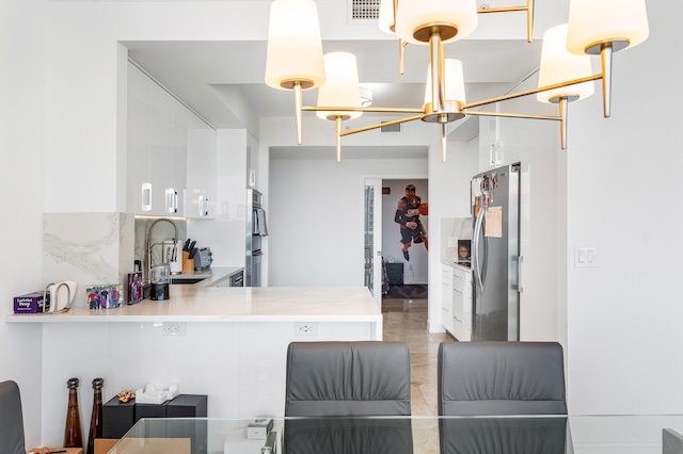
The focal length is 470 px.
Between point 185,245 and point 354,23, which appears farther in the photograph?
point 185,245

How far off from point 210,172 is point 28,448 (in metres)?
2.89

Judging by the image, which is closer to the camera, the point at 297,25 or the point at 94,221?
the point at 297,25

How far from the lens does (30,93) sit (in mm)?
2398

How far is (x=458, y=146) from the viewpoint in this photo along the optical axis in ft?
19.1

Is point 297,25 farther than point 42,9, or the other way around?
point 42,9

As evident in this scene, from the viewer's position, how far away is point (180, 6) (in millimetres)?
2580

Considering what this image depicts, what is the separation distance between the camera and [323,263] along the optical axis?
22.7 feet

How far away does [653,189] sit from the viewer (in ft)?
8.71

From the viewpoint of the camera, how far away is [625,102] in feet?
8.78

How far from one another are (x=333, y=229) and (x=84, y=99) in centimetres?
460

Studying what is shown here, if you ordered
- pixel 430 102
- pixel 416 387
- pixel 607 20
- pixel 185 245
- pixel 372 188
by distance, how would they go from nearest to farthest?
pixel 607 20, pixel 430 102, pixel 416 387, pixel 185 245, pixel 372 188

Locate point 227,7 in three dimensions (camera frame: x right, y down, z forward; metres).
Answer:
(-0.63, -1.21, 2.58)

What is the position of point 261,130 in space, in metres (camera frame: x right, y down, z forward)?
(-0.98, -1.19, 5.72)

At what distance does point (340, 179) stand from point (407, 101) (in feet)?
6.73

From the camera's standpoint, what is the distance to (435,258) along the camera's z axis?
5789 mm

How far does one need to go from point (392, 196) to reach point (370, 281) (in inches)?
156

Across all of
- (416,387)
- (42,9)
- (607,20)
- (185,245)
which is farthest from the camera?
(185,245)

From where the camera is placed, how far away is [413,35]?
1.13m

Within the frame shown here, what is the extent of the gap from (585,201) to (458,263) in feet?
8.61

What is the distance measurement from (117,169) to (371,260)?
468 cm

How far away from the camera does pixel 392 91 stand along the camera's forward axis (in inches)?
183

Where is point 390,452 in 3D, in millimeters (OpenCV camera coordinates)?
(152, 708, 1462)
